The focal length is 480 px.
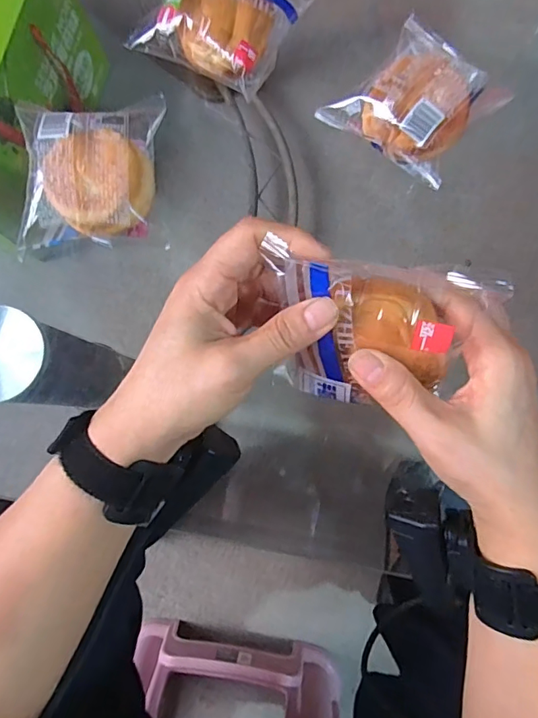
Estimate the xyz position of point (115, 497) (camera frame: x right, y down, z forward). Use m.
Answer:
(-0.076, 0.068, 0.240)

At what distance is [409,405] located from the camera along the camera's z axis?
226 millimetres

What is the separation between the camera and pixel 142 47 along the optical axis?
37.7cm

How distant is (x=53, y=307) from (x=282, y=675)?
680 mm

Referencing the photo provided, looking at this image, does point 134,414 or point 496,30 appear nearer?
point 134,414

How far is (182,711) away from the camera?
0.751 meters

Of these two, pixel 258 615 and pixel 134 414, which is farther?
pixel 258 615

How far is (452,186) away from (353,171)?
0.589ft

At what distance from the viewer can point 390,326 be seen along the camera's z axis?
9.30 inches

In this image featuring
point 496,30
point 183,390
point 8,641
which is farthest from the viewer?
point 496,30

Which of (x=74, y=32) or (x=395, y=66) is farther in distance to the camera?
(x=74, y=32)

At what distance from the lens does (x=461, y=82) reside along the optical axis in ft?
1.128

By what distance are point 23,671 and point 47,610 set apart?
3.4 cm

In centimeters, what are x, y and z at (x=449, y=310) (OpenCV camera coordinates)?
(9.6, -2.6, 25.2)

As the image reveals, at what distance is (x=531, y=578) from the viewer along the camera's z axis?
0.234 m

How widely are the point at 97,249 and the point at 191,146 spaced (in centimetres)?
25.0

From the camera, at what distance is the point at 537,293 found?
80.3cm

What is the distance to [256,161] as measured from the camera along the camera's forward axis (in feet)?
2.722

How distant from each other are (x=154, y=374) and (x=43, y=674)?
0.612 feet

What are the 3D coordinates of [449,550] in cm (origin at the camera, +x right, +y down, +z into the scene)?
(10.3, 10.8, 27.4)

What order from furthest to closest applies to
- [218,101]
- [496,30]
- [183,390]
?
[496,30] → [218,101] → [183,390]

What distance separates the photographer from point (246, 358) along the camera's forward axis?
0.719 feet

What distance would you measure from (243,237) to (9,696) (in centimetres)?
26.1
